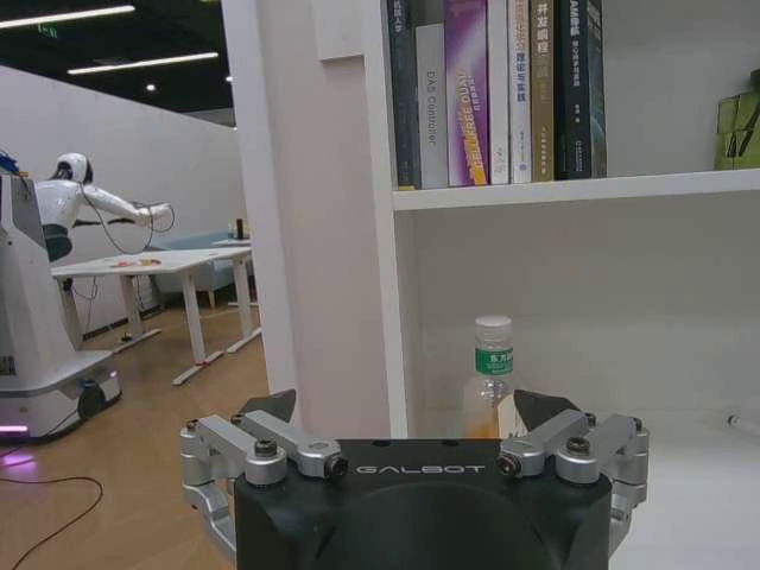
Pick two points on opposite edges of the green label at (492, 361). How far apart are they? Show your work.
Actual size ≈ 3.7 cm
Edges: (476, 361), (512, 361)
Size in the image = 512 − 476 = 36 px
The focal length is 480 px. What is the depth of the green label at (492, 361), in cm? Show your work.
Distance = focal length × actual size / size in the image = 480 × 3.7 / 36 = 49.3 cm
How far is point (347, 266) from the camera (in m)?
0.745
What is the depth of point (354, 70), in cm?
67.7
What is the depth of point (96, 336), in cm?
387.7
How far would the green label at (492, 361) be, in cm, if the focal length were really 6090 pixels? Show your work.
Distance = focal length × actual size / size in the image = 6090 × 3.7 / 36 = 625.9 cm
